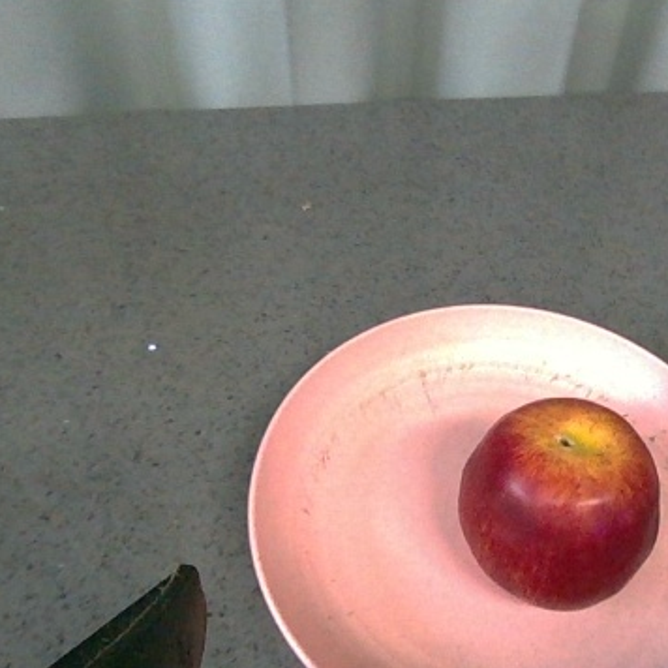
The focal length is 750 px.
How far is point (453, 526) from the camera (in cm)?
33.8
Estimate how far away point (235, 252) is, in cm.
44.7
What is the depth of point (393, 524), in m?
0.336
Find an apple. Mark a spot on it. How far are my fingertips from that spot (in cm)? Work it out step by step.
Where the fingertips would meet: pixel (495, 598), depth ≈ 10.2 cm
Apple: pixel (561, 501), depth ≈ 26.8 cm
Ahead = object depth - fingertip depth = 26.8 - 10.2 = 16.6 cm
Right of the fingertips ≈ 3.8 cm
Down from the fingertips ≈ 0.1 cm
Straight-line distance = √(ahead² + right² + down²) = √(16.6² + 3.8² + 0.1²) = 17.0 cm
